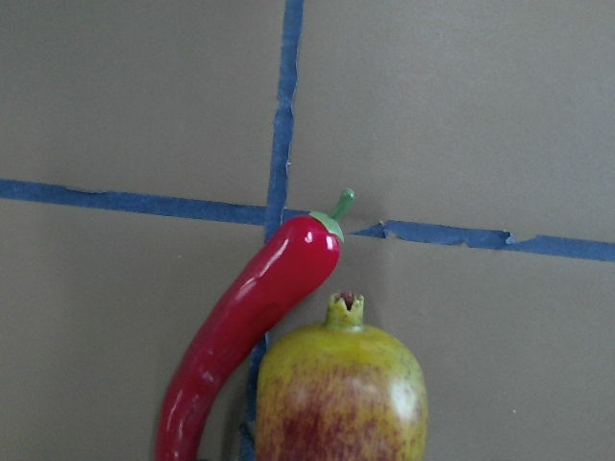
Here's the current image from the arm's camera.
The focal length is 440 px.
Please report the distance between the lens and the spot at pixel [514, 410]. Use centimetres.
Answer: 23.3 centimetres
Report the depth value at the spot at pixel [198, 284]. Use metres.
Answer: 0.232 metres
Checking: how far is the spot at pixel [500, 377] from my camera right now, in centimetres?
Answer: 23.4 centimetres
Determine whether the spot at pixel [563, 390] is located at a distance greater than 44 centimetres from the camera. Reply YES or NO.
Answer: NO
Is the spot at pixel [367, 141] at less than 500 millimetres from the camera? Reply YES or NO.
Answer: YES
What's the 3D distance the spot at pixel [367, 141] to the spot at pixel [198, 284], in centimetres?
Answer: 11.7 centimetres
